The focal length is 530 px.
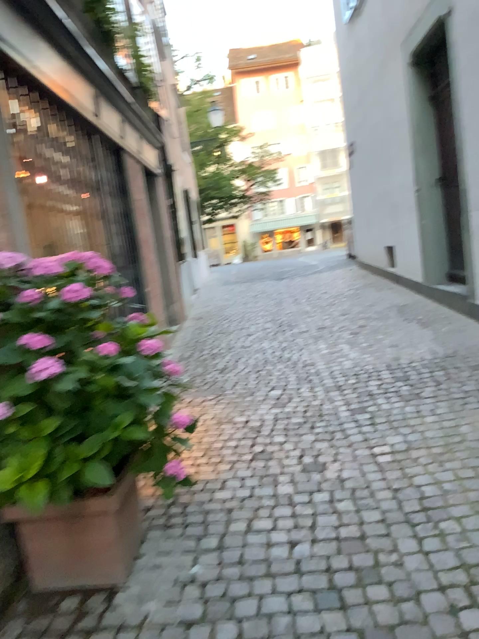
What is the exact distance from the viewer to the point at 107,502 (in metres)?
2.05

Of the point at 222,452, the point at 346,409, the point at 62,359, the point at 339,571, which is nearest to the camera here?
the point at 62,359

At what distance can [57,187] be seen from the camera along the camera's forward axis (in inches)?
133

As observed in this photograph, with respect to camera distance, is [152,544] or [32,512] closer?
[32,512]

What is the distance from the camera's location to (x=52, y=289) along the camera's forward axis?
1969 millimetres

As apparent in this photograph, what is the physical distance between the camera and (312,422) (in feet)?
11.5

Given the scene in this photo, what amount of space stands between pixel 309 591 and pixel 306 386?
2.34 m

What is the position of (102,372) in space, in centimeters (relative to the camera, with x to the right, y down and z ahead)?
(-50, 22, 198)

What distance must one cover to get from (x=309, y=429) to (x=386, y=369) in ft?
3.97

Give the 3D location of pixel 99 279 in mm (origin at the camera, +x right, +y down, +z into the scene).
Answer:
(-618, -147, 2385)

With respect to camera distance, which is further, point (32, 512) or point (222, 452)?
point (222, 452)

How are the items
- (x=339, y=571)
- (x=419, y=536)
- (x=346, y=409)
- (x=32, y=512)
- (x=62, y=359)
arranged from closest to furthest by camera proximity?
(x=32, y=512)
(x=62, y=359)
(x=339, y=571)
(x=419, y=536)
(x=346, y=409)

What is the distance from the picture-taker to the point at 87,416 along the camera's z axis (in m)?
1.95

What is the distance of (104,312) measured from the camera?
7.38 ft

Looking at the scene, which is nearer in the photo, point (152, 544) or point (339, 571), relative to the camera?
point (339, 571)

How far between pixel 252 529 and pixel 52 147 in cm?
257

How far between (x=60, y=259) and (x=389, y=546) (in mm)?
1782

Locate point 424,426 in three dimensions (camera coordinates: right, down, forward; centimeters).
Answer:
(109, 67, 315)

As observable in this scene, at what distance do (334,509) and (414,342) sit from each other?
279 centimetres

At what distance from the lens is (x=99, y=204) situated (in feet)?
14.5

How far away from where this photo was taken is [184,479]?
2.89m

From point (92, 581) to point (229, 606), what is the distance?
0.54 meters

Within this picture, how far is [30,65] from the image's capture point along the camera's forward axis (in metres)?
3.01
